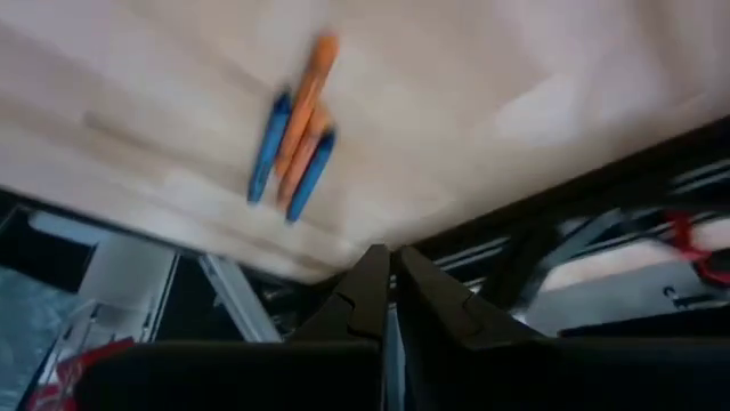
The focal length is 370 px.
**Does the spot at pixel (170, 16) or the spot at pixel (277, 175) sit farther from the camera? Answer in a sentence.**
Comparing how far the spot at pixel (170, 16) and the spot at pixel (277, 175) are from the camera, the farther is the spot at pixel (277, 175).

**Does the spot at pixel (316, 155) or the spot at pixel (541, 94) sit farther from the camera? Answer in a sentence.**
Comparing how far the spot at pixel (316, 155) and the spot at pixel (541, 94) are from the camera, the farther is the spot at pixel (316, 155).

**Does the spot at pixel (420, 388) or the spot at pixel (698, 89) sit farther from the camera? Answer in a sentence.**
Comparing how far the spot at pixel (420, 388) and the spot at pixel (698, 89) are from the camera, the farther is the spot at pixel (698, 89).

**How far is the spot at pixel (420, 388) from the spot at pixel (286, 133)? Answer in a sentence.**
Going straight from the spot at pixel (420, 388) to the spot at pixel (286, 133) covers 134 mm.

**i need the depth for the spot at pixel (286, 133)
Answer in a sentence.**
The range from the camera to the spot at pixel (286, 133) is 180 mm.

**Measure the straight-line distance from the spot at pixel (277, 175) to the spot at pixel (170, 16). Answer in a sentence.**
distance from the spot at pixel (277, 175) to the spot at pixel (170, 16) is roughly 97 mm

